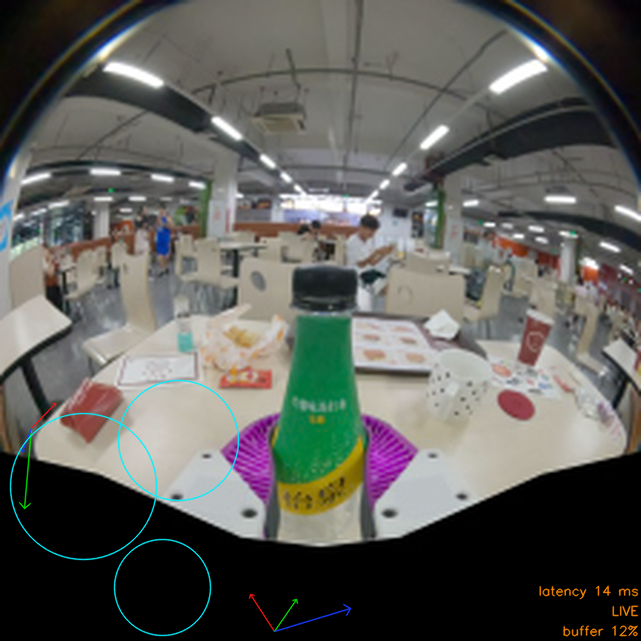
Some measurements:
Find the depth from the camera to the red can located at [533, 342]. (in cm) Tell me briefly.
44 cm.
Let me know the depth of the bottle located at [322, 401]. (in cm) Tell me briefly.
Close to 9 cm.
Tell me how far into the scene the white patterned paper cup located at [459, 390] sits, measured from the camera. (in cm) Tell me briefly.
I'd say 28 cm.
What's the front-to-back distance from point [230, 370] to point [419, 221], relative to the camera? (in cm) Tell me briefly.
687 cm more distance.
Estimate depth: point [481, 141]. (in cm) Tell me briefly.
Depth: 281 cm.
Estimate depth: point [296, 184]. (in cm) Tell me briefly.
Maybe 714 cm.
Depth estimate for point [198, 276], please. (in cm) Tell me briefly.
Approximately 226 cm.
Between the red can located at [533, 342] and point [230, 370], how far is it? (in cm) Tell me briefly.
Roughly 67 cm in a straight line.
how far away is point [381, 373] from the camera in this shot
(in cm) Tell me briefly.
Depth: 43 cm.
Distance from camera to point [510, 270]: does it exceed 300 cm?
Yep
